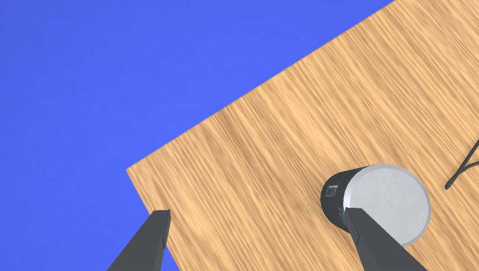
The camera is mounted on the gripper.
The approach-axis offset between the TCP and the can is 2.9 inches.
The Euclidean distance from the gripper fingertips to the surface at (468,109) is 13.7 inches.
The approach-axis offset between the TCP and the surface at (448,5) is 12.0 inches.
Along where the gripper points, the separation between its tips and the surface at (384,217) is 2.6 inches.
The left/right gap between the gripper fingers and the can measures 4.1 inches to the right.
